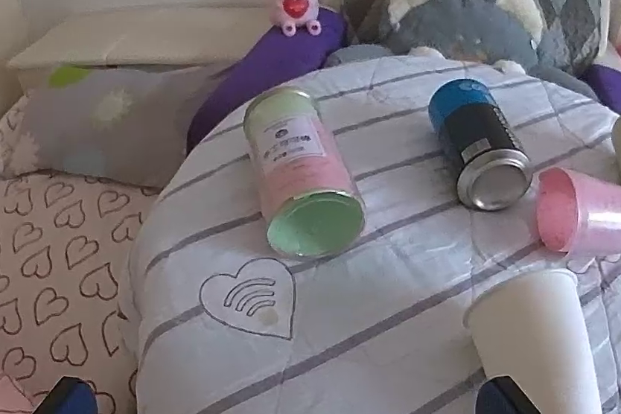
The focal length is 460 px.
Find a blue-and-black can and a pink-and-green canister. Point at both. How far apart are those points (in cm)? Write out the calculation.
Blue-and-black can: at (480, 147), depth: about 31.0 cm
Pink-and-green canister: at (301, 173), depth: about 28.3 cm
Offset across the image: about 13.6 cm
Depth offset = 31.0 - 28.3 = 2.7 cm
Straight-line distance = sqrt(offset across the image^2 + depth offset^2) = sqrt(13.6^2 + 2.7^2) = 13.9 cm
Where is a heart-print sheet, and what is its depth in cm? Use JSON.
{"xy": [26, 266], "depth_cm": 90.1}
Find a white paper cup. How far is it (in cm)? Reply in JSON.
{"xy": [540, 340], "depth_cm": 20.0}
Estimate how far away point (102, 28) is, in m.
1.37
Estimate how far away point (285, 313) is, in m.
0.28
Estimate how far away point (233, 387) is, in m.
0.25
